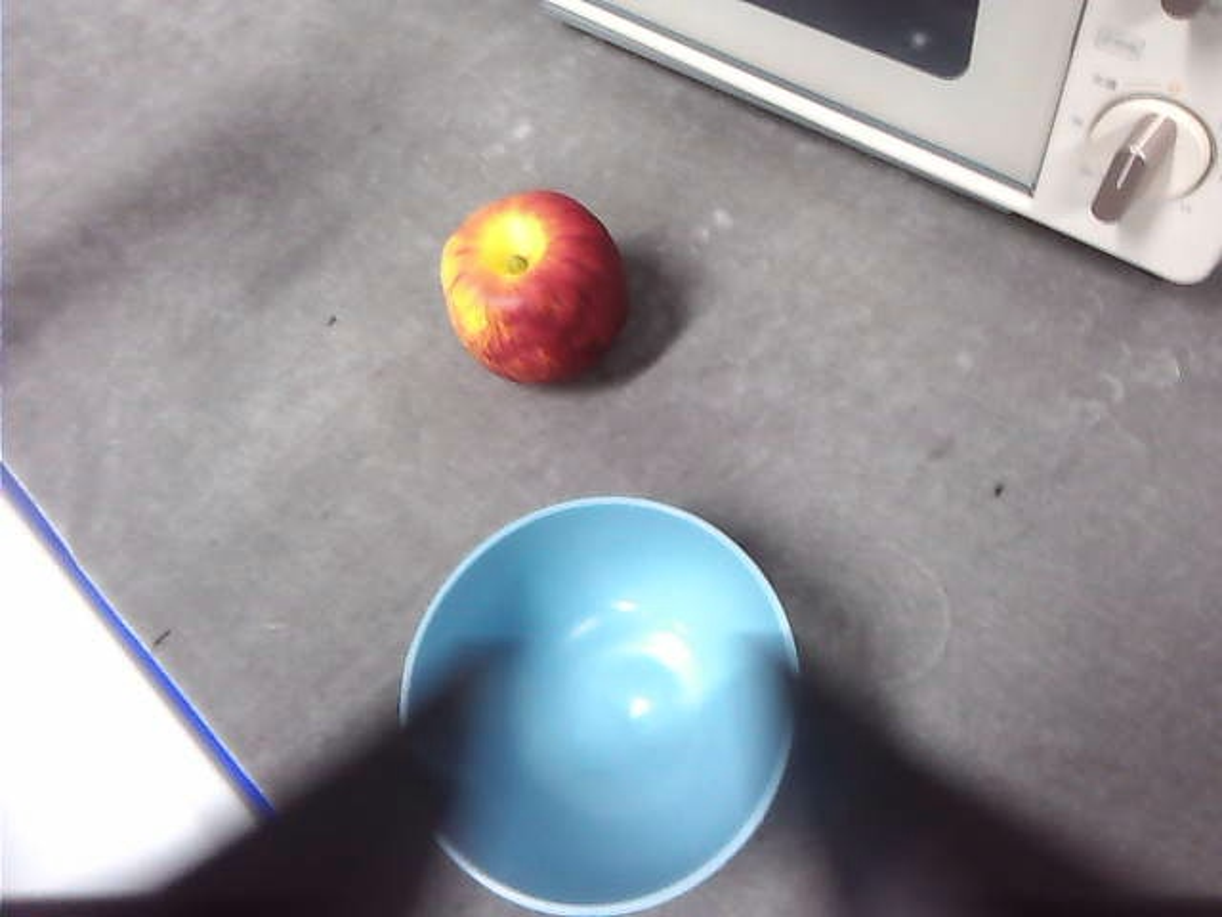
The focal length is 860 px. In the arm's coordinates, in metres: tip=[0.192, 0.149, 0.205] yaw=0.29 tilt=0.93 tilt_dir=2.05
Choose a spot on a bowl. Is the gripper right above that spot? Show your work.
Bowl: pixel (617, 768)
Spot straight below the gripper: (746, 813)
Error right in the picture ≈ -0.044 m
Error up in the picture ≈ 0.018 m
Picture right, in the arm's axes = (cos(yaw), sin(yaw)) = (cos(0.29), sin(0.29)) = (0.958, 0.286)
Picture up, in the arm's axes = (-sin(yaw), cos(yaw)) = (-0.286, 0.958)
Move = error right × picture right + error up × picture up = -0.044 × (0.958, 0.286) + 0.018 × (-0.286, 0.958) = (-0.047, 0.005) m
Target = tip + move = (0.192, 0.149) + (-0.047, 0.005) = (0.145, 0.154) m
Distance to move = √((-0.047)² + 0.005²) = 0.047 m
Lined up (within 0.02 m)? 0.047 ≥ 0.02, so no
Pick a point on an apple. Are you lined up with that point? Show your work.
Apple: pixel (531, 268)
Spot straight below the gripper: (746, 813)
Error right in the picture ≈ -0.064 m
Error up in the picture ≈ 0.188 m
Picture right, in the arm's axes = (cos(yaw), sin(yaw)) = (cos(0.29), sin(0.29)) = (0.958, 0.286)
Picture up, in the arm's axes = (-sin(yaw), cos(yaw)) = (-0.286, 0.958)
Move = error right × picture right + error up × picture up = -0.064 × (0.958, 0.286) + 0.188 × (-0.286, 0.958) = (-0.115, 0.162) m
Target = tip + move = (0.192, 0.149) + (-0.115, 0.162) = (0.077, 0.311) m
Distance to move = √((-0.115)² + 0.162²) = 0.199 m
Lined up (within 0.02 m)? 0.199 ≥ 0.02, so no
